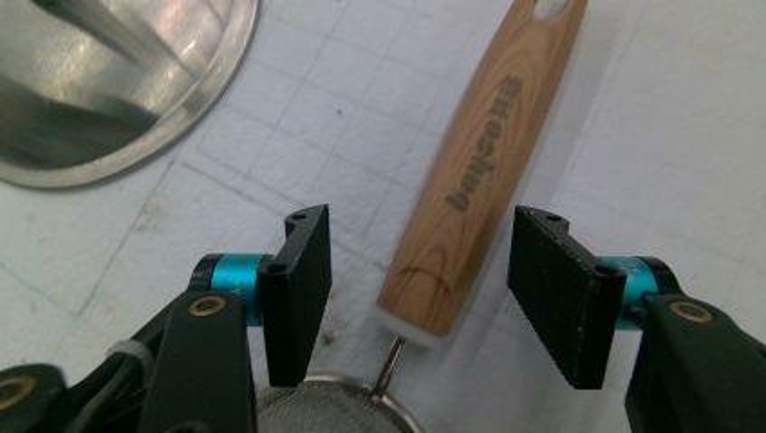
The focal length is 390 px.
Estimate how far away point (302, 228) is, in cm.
8.9
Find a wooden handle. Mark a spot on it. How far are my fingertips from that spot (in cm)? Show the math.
Where the fingertips would meet: pixel (416, 242), depth ≈ 11.4 cm
Wooden handle: pixel (467, 193), depth ≈ 10.3 cm
Forward = object depth - fingertip depth = 10.3 - 11.4 = -1.1 cm
Right of the fingertips ≈ 1.2 cm
Down from the fingertips ≈ -1.3 cm
Straight-line distance = √(forward² + right² + down²) = √((-1.1)² + 1.2² + (-1.3)²) = 2.1 cm
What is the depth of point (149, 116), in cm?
14.8
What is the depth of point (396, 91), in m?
0.136
